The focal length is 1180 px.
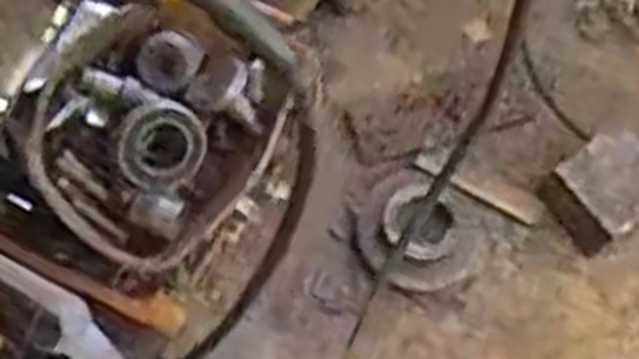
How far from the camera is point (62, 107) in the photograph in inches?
45.60

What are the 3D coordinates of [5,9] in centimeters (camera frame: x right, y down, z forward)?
(-11.9, -6.4, 44.4)

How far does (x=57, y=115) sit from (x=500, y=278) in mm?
523

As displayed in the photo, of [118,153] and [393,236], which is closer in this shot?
[118,153]

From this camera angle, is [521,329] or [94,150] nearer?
[94,150]

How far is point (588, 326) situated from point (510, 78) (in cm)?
30.9

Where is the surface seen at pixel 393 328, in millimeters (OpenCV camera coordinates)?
(82, 164, 1314)

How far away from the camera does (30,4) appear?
0.44 m

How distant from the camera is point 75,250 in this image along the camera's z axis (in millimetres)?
1182

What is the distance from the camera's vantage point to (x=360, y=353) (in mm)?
1311

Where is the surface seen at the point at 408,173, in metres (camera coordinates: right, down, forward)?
(0.102, -0.007, 1.357)

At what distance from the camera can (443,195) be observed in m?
1.33

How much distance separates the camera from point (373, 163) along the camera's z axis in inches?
53.68

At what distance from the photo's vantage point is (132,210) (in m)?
1.17

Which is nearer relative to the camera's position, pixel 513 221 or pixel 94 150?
pixel 94 150

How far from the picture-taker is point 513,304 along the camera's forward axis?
133.0cm

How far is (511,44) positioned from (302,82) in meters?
0.27

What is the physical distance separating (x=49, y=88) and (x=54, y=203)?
0.372ft

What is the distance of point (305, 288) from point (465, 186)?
0.22 metres

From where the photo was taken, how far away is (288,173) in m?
1.32

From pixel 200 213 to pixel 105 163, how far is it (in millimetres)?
124
